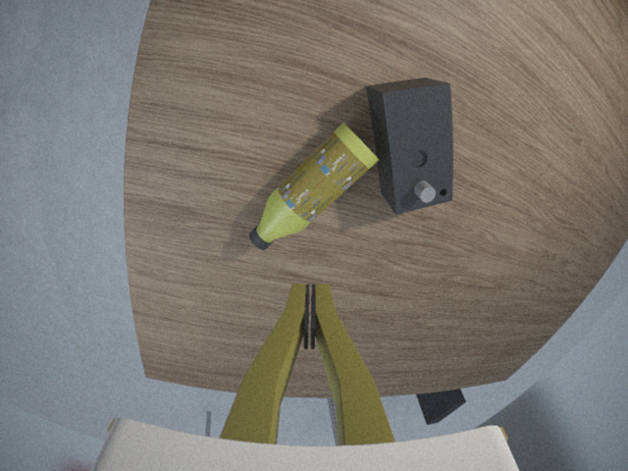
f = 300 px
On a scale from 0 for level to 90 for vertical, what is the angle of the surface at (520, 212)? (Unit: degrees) About 0 deg
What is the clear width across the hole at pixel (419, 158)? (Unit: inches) About 0.8 inches
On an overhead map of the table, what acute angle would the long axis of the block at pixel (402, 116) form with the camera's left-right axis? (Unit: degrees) About 78 deg
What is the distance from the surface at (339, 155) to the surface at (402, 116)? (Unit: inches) About 3.1 inches
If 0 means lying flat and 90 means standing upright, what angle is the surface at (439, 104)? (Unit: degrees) About 0 deg
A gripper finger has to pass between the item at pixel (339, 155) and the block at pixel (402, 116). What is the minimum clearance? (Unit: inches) About 0.3 inches
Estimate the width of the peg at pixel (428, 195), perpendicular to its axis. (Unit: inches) About 0.8 inches
